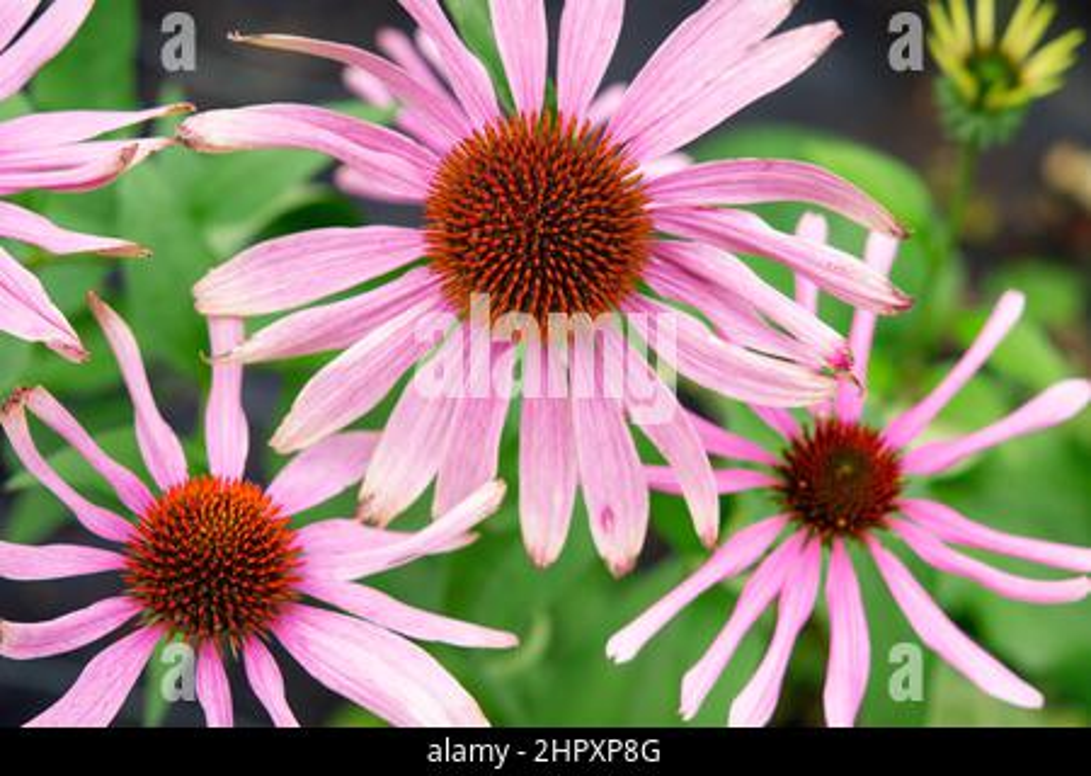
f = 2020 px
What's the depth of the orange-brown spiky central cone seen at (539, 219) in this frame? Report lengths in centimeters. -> 29.5
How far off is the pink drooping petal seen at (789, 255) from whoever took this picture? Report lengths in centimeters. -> 28.0
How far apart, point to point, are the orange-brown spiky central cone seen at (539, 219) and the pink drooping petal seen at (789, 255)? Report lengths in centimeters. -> 3.8
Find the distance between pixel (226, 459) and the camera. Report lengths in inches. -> 11.9
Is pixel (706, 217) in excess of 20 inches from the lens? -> No
